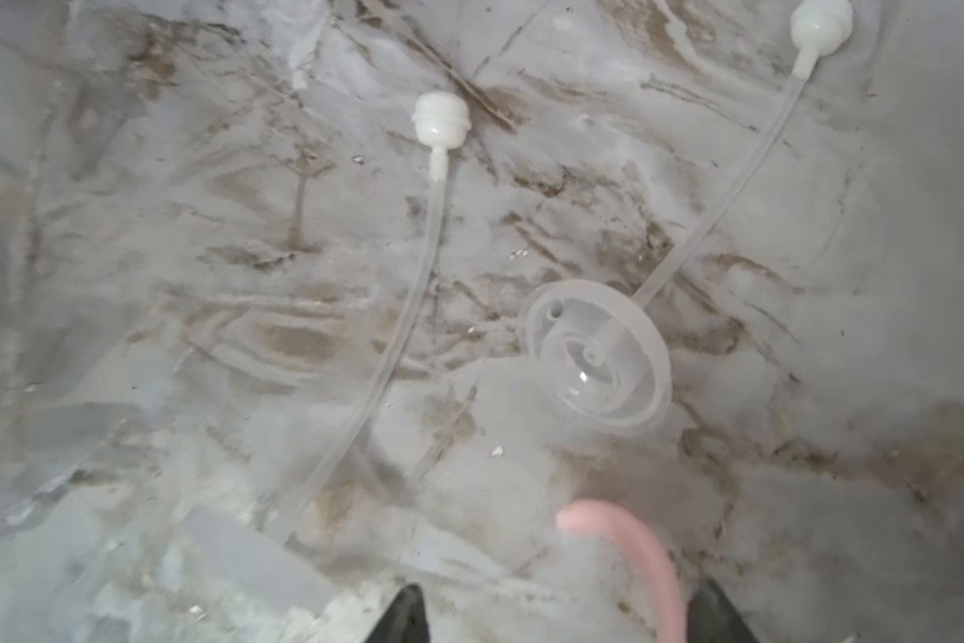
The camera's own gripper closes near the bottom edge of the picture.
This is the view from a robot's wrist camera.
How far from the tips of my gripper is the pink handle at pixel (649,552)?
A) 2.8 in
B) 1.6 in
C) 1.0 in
A) 2.8 in
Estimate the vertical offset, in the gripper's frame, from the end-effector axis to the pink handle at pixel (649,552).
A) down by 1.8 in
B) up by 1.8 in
A) down by 1.8 in
